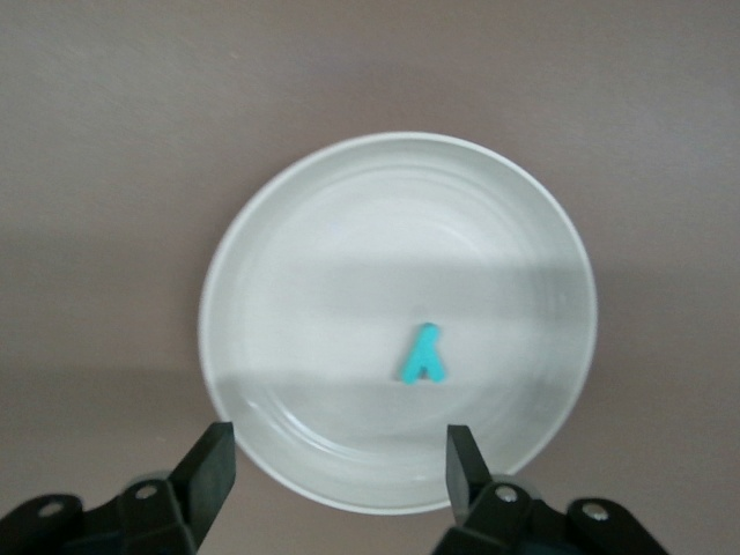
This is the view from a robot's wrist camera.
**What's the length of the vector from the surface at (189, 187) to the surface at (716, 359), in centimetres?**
32.0 cm

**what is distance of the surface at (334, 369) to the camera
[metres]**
0.242 m

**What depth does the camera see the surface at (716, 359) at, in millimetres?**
271 mm

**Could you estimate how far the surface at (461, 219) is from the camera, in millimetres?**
230 mm

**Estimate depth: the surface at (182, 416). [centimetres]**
24.6 cm

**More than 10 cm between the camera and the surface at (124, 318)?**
yes

